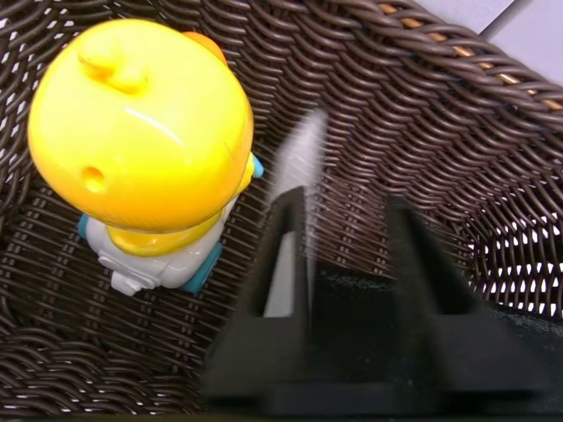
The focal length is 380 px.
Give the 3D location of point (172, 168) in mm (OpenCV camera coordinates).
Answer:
(-23, -9, 82)

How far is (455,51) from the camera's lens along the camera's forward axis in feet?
0.41

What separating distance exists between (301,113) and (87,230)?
0.11 meters

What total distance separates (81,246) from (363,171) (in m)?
0.15

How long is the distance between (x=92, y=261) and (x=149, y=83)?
0.440 feet

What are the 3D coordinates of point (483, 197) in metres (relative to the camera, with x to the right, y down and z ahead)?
(0.107, -0.007, 0.192)

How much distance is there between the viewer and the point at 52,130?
80 mm

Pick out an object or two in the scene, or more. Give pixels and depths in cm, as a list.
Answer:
- slim white pen [301, 153]: 20.6 cm
- yellow duck toy [139, 123]: 7.8 cm

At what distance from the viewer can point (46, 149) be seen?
0.08m

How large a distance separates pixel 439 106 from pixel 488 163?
44 millimetres

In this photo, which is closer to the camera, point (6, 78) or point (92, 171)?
point (92, 171)

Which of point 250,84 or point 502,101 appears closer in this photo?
point 502,101

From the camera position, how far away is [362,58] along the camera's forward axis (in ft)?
0.47

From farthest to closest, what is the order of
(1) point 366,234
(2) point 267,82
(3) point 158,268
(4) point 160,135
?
(1) point 366,234, (2) point 267,82, (3) point 158,268, (4) point 160,135

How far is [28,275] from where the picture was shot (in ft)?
0.59

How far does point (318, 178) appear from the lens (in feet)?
0.70

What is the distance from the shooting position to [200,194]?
0.291 ft

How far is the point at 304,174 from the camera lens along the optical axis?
0.21 m
